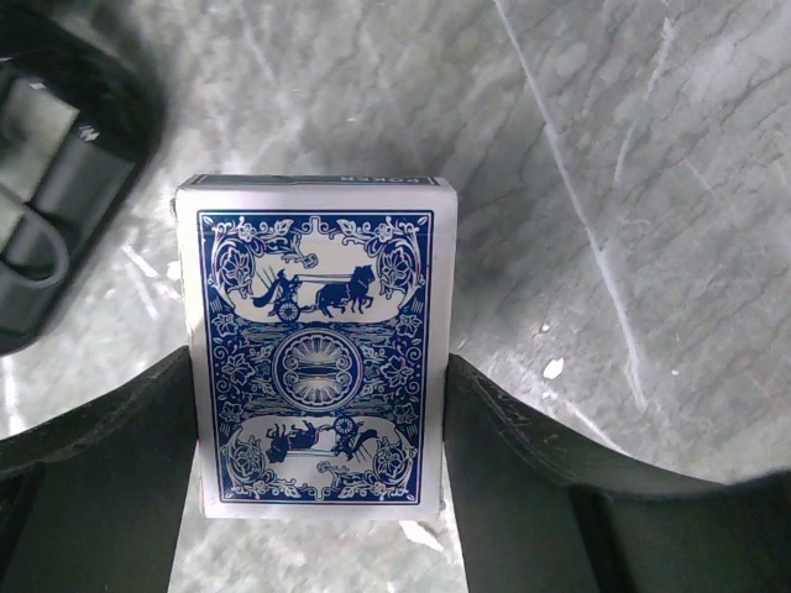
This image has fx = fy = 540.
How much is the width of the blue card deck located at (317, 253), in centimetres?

About 6.3 cm.

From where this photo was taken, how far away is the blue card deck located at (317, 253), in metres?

Roughly 0.124 m.

